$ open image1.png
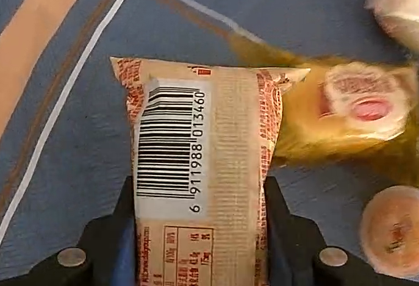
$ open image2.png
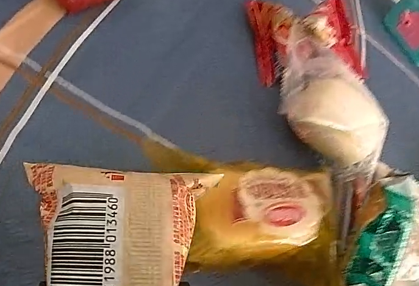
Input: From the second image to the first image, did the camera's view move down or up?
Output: Down
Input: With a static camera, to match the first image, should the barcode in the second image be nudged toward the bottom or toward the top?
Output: Toward the top
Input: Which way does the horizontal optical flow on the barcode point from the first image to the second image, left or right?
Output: Left
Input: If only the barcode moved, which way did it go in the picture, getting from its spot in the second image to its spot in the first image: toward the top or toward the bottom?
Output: Toward the top
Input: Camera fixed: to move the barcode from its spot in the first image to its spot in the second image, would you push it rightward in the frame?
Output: No
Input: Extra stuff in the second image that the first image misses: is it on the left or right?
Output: Right
